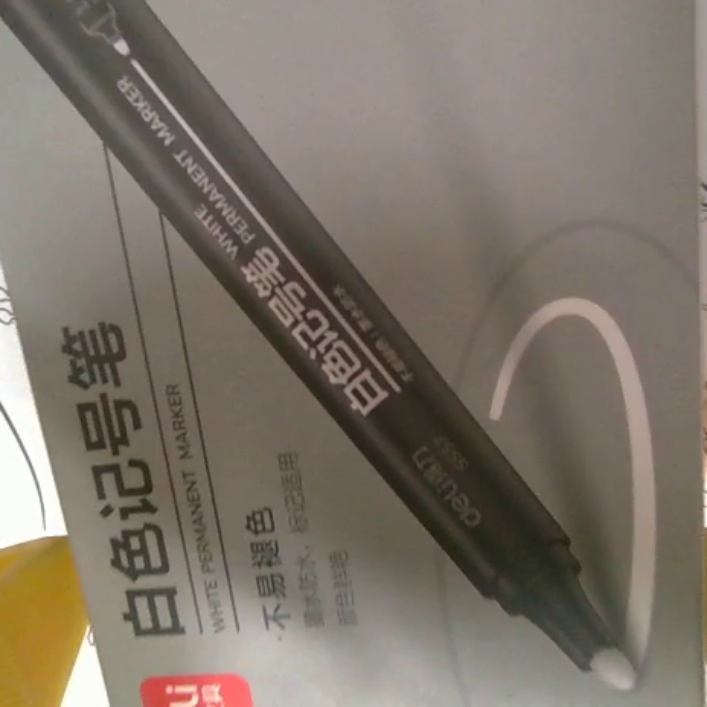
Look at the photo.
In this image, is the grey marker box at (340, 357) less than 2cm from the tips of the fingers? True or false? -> False
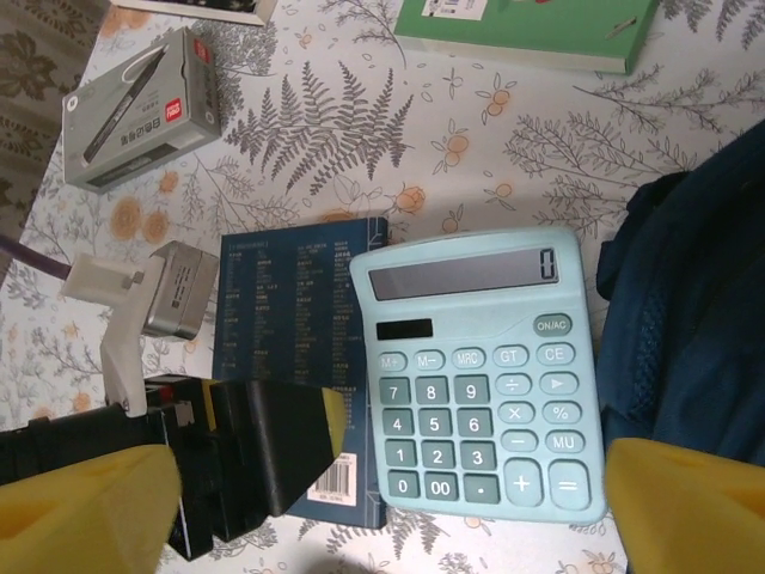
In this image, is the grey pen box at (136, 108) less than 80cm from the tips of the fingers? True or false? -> True
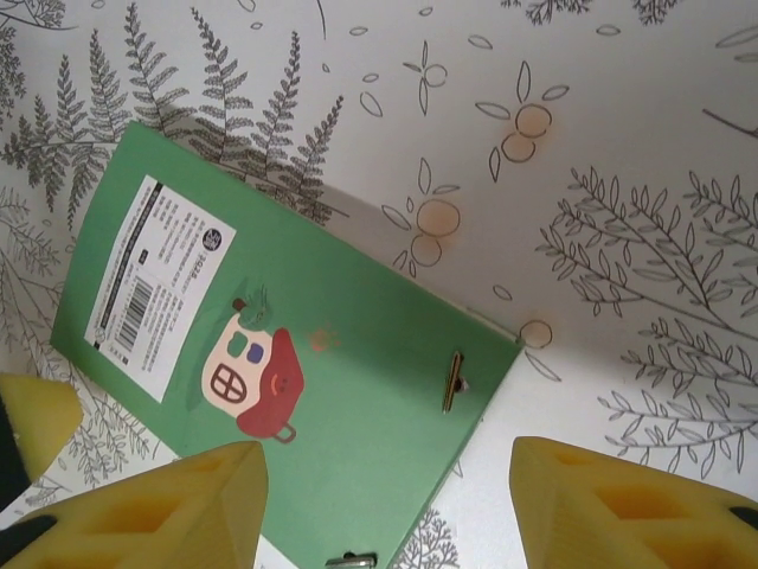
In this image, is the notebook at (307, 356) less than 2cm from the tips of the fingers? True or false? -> False
